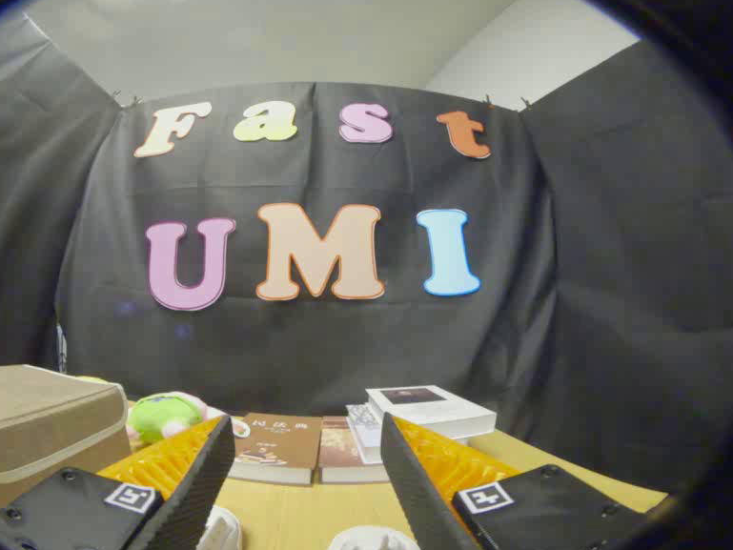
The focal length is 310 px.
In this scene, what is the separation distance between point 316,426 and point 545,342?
31.94 inches

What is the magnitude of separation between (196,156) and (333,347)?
0.88 m

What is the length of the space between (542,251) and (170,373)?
1310 mm

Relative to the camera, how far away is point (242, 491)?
0.31 metres

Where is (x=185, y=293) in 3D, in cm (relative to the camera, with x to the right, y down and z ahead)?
(-53.4, 5.4, 81.6)

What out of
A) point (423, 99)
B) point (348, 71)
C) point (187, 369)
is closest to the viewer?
point (187, 369)

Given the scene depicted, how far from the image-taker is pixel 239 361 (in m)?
0.81

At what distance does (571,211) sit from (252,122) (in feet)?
3.98

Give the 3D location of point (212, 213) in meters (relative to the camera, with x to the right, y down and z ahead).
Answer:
(-0.472, -0.229, 0.875)

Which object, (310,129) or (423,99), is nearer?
(310,129)

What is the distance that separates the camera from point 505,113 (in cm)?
116.3

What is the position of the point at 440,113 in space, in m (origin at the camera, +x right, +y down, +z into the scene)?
(0.329, -0.756, 1.100)

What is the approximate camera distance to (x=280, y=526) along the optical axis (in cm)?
24.0

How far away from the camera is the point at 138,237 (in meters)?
0.82

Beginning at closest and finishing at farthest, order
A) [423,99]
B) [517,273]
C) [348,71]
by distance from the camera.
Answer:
[517,273]
[423,99]
[348,71]

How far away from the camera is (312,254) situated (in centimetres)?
90.1

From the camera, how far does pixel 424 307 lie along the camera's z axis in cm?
91.5

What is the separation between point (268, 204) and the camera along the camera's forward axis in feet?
2.98

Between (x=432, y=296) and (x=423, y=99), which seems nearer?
(x=432, y=296)

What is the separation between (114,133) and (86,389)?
4.248ft

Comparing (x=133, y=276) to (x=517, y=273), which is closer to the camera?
(x=133, y=276)

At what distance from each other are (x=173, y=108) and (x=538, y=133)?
1544 mm

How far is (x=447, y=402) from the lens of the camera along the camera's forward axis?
510mm
